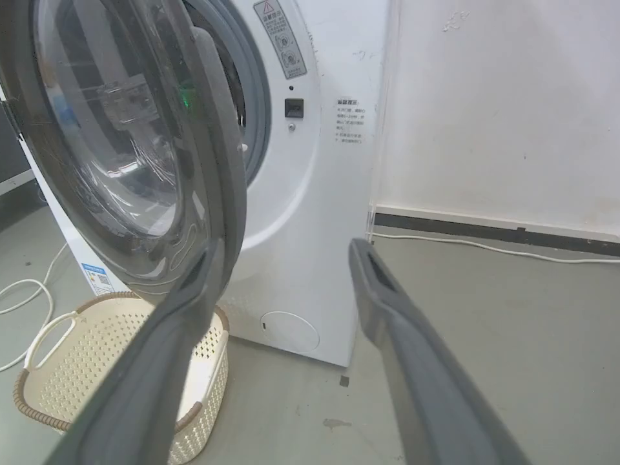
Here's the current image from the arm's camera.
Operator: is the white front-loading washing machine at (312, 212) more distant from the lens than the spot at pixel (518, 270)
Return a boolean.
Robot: false
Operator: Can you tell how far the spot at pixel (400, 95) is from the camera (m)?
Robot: 0.814 m
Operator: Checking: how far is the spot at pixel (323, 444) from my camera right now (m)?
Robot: 0.502 m
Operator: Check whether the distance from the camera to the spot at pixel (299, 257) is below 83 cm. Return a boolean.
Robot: true
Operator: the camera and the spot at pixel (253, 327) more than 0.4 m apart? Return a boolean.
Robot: true
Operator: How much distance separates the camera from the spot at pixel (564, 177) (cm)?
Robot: 81.1 cm
